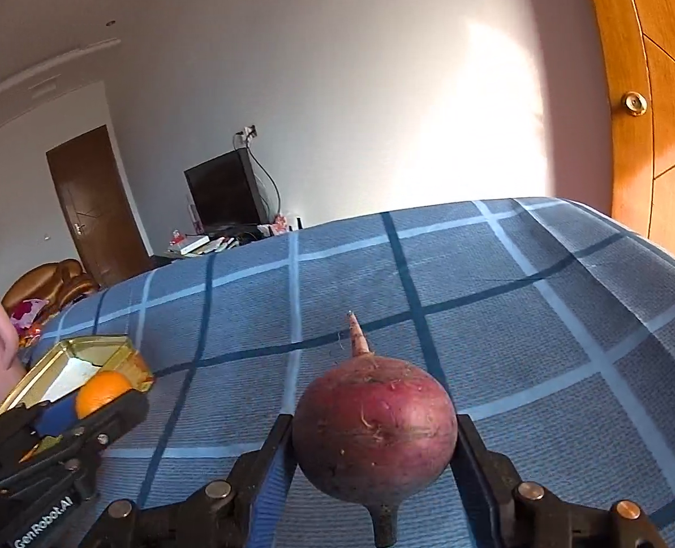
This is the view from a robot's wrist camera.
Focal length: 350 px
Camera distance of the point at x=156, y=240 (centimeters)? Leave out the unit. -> 382.3
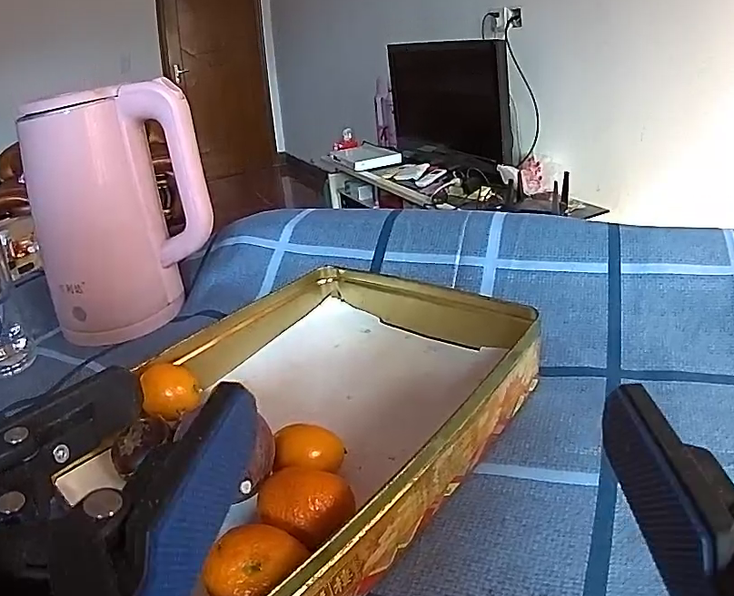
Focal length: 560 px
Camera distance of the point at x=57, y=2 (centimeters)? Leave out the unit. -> 334.1
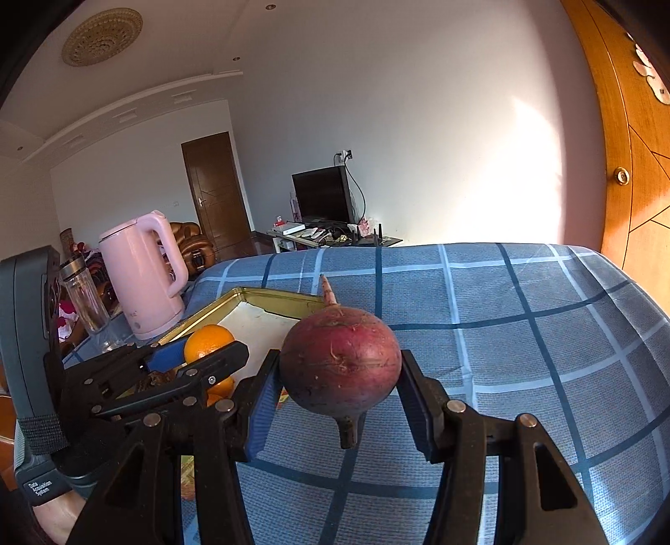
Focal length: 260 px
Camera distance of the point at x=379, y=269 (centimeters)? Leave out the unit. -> 40.0
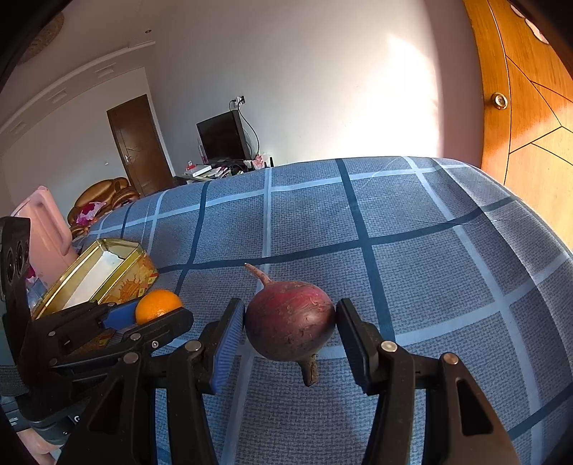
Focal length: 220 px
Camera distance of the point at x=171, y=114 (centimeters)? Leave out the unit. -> 263.1
